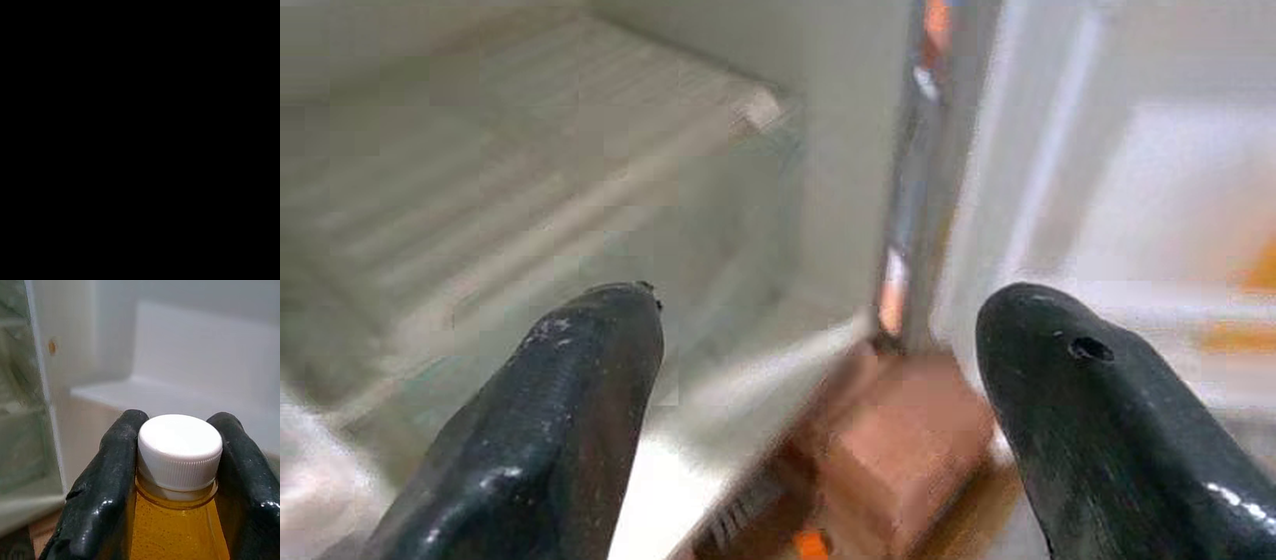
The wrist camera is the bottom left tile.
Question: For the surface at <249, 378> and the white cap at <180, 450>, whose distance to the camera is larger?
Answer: surface at <249, 378>

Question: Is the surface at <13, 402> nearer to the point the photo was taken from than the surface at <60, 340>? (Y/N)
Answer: N

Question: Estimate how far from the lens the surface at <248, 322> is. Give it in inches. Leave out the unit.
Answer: 9.3

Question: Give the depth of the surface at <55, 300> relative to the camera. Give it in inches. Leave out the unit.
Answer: 10.2

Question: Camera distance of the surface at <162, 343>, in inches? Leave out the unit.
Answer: 11.5

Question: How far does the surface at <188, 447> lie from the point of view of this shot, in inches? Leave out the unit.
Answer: 2.7

